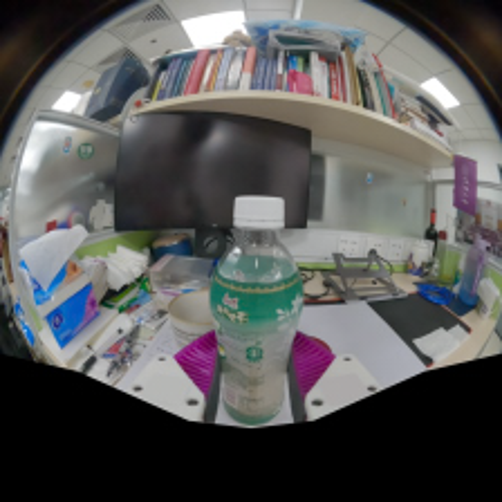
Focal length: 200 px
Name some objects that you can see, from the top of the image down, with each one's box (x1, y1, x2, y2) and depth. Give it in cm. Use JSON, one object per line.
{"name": "black monitor", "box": [114, 112, 312, 231], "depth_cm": 44.0}
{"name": "clear plastic box", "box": [148, 255, 215, 291], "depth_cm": 43.6}

